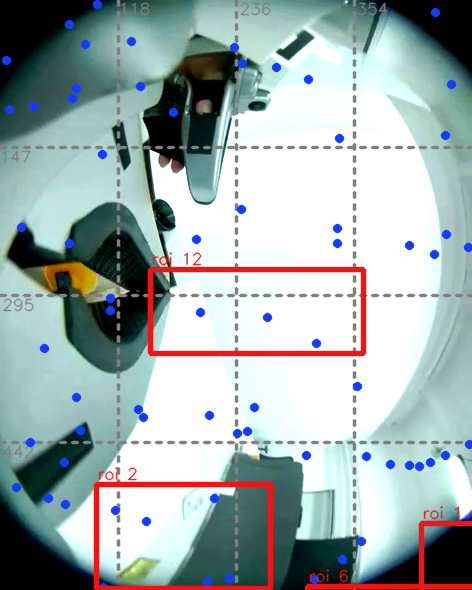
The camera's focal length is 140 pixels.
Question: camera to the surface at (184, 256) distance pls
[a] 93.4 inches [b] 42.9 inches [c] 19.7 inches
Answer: b

